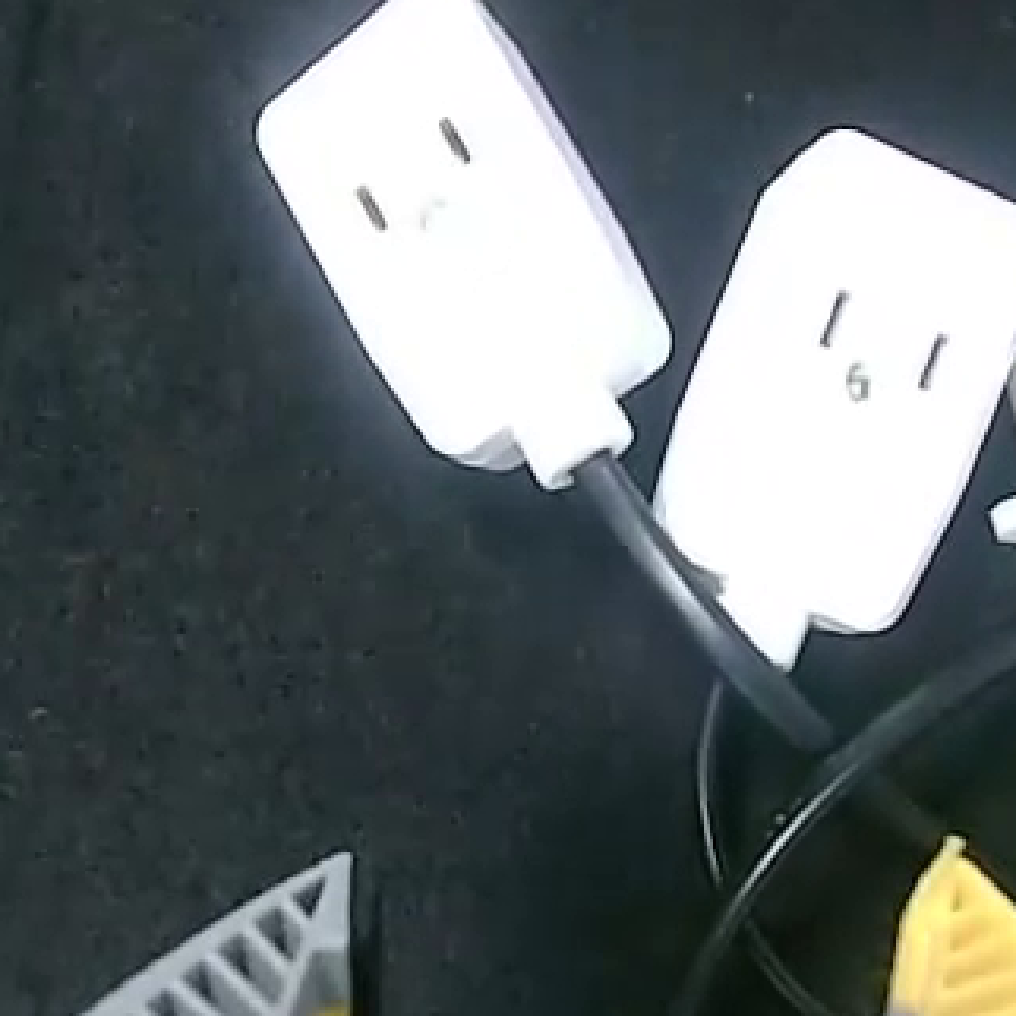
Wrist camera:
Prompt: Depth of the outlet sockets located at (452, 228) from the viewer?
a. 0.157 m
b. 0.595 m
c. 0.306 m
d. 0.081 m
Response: a. 0.157 m

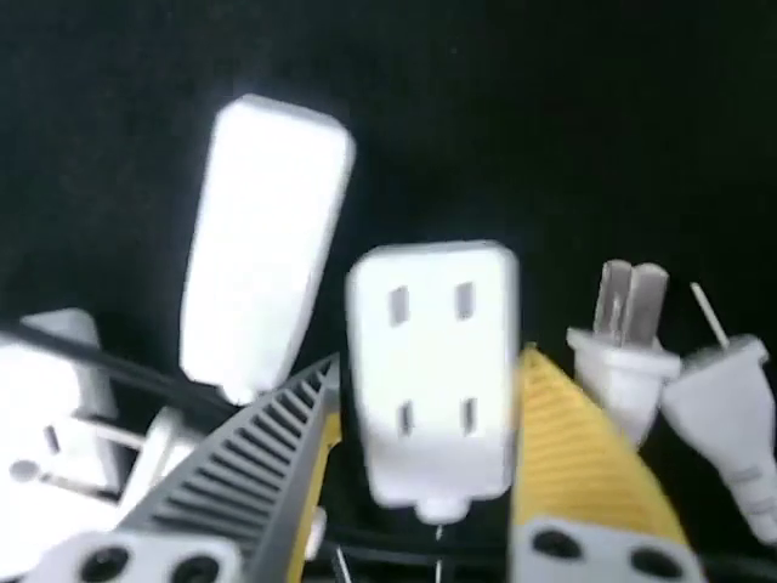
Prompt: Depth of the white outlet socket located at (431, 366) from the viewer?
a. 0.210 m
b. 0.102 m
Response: b. 0.102 m

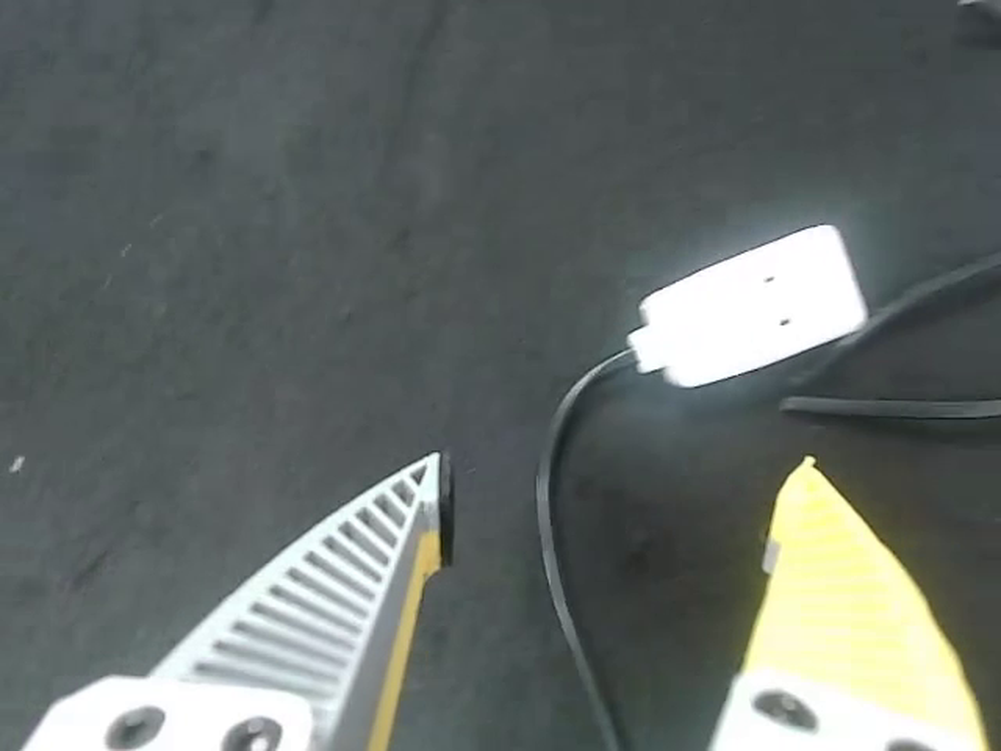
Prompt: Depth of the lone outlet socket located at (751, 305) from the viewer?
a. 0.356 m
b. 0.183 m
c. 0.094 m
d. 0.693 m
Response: b. 0.183 m

